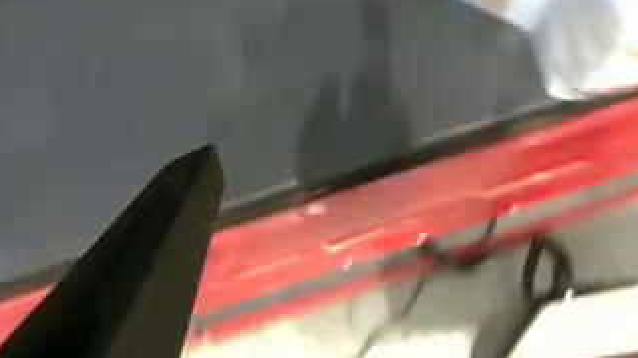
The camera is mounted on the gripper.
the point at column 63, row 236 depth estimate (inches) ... 12.8
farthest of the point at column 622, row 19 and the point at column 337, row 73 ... point at column 337, row 73
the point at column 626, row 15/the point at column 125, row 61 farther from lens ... point at column 125, row 61
